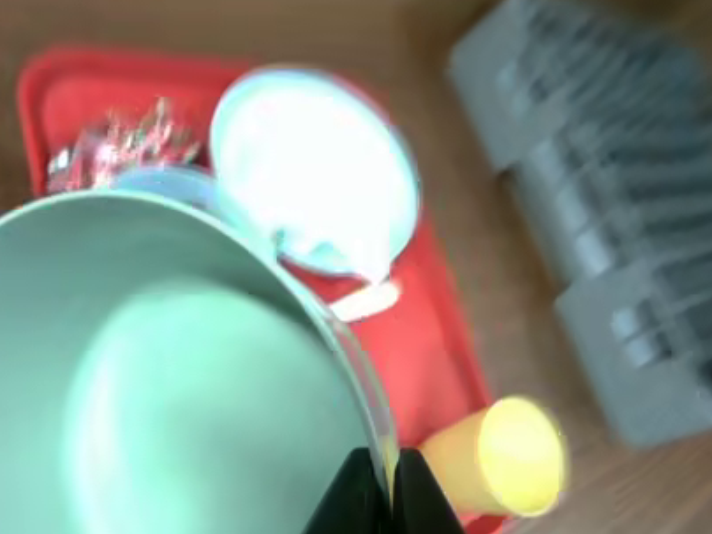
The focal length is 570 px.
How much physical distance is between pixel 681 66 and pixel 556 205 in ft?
1.357

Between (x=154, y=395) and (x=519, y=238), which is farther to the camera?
(x=519, y=238)

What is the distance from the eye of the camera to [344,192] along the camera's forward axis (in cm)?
48.7

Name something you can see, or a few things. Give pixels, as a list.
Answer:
- rack (654,256)

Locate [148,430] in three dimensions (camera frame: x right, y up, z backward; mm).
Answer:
(-49, -39, -138)

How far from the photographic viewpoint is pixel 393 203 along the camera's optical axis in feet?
1.653

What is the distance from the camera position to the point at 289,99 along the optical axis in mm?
486

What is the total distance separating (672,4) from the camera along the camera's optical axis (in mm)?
842

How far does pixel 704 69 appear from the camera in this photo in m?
0.856

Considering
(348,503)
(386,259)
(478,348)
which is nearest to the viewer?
(348,503)

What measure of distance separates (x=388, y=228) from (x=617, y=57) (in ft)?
1.364

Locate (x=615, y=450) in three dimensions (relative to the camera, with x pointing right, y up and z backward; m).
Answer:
(0.254, -0.179, -0.540)

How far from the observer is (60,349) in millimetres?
131

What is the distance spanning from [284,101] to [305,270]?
0.150 m

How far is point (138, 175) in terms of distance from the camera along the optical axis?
0.361m

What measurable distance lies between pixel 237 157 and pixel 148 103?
72 millimetres

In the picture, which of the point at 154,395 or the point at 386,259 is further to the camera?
the point at 386,259

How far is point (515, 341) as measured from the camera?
529 millimetres
